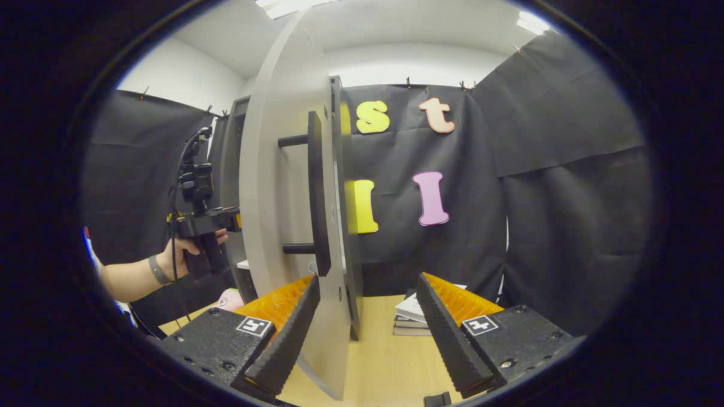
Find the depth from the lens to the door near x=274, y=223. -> 11.8 cm
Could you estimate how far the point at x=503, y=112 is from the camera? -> 61.5 cm
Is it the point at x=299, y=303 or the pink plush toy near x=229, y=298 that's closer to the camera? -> the point at x=299, y=303
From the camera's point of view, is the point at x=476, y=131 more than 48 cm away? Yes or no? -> yes
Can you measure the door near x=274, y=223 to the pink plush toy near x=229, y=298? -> 72.0 cm
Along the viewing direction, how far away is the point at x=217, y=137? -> 92.1 cm
